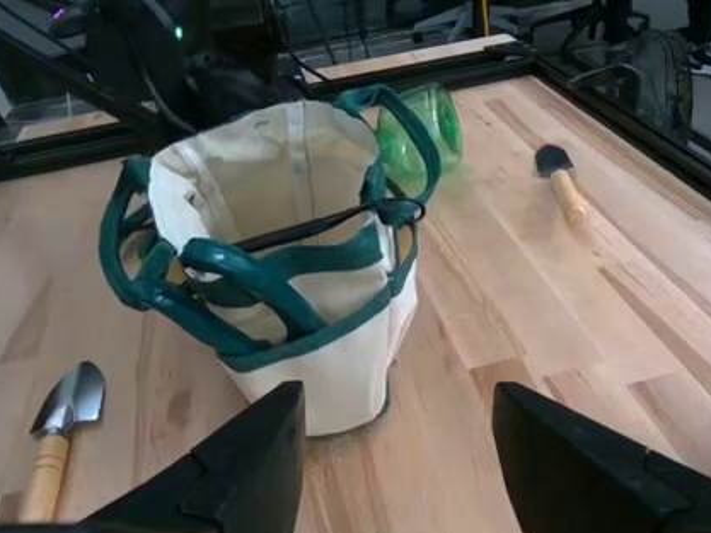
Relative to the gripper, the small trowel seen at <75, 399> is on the left.
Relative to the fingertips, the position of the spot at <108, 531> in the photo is lower.
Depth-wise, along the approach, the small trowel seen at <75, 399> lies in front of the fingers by 24.8 cm.
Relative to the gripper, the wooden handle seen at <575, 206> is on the right.
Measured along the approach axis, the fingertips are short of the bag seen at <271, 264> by 14.2 cm.
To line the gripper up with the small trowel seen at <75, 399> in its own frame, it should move 21.2 cm left and 14.4 cm down.
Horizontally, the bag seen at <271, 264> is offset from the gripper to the left.
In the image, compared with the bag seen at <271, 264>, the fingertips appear lower.
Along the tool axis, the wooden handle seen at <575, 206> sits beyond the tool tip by 39.2 cm.
